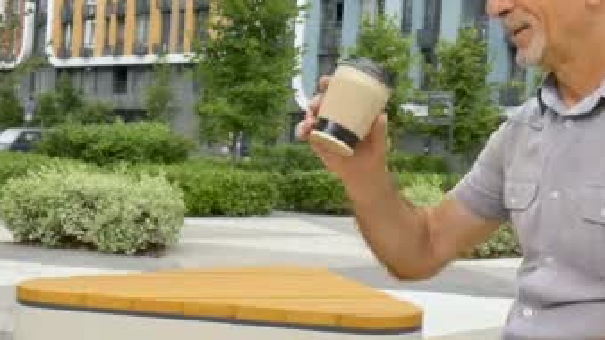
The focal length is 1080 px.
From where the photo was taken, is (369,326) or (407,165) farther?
(407,165)

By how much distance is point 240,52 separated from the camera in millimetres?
25651

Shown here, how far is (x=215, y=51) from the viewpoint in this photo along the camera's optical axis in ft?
85.5

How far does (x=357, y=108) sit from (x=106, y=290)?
118 inches

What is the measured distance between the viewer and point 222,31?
2599 cm

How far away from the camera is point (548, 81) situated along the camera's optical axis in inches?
82.6

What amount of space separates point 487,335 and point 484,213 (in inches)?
209

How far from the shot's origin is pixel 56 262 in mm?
11204

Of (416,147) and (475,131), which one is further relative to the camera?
(416,147)

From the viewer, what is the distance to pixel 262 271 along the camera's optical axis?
572 cm

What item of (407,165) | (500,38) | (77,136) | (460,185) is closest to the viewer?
(460,185)

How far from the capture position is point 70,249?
12.5m

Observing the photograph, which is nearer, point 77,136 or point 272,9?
point 77,136

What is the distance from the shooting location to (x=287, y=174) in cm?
2370

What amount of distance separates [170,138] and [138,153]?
42.0 inches

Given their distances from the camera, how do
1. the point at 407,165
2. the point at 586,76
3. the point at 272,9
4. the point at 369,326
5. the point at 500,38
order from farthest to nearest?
the point at 500,38 → the point at 407,165 → the point at 272,9 → the point at 369,326 → the point at 586,76

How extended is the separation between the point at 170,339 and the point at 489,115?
3046 cm

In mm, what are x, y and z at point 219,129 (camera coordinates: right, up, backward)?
(-1978, 963, -26079)

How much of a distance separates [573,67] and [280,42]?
24.3 meters

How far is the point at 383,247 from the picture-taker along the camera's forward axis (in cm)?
245

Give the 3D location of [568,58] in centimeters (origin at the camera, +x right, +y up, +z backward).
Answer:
(50, 21, -199)

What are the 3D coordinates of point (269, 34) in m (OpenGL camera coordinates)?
(-0.78, 3.21, -25.86)

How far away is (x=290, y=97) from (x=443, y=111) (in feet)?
15.5
